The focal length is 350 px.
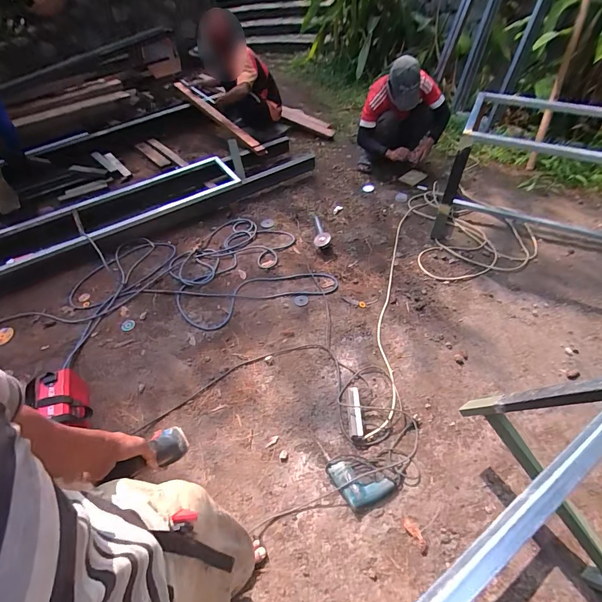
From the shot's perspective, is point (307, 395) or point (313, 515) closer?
point (313, 515)

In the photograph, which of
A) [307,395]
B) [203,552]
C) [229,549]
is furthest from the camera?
[307,395]

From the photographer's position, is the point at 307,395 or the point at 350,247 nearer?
the point at 307,395

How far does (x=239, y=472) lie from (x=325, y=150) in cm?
232.8

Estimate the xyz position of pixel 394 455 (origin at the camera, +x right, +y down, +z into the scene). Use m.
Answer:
(0.342, 0.563, 1.294)

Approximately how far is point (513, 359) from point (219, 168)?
2.13 metres

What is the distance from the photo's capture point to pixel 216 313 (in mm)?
1776

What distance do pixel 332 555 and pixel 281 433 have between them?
1.400 ft

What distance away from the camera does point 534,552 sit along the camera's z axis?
1.10 metres

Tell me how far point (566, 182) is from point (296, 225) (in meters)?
1.76

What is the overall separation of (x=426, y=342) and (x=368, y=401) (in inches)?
15.63

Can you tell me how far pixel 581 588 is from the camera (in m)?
1.05

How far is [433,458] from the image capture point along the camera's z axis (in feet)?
4.23

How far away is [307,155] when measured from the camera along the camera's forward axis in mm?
2528

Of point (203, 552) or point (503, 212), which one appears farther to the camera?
point (503, 212)

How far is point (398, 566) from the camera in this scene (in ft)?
3.60

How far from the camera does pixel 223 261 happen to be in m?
2.02

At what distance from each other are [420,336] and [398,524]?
77.0cm

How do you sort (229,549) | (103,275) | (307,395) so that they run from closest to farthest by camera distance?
(229,549) < (307,395) < (103,275)

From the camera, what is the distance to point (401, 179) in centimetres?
243.0

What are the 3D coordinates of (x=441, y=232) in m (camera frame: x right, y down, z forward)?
(0.805, -0.392, 2.026)

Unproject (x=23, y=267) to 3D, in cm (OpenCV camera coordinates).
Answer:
(-169.2, -20.3, 216.3)

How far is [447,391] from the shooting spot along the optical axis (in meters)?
1.45
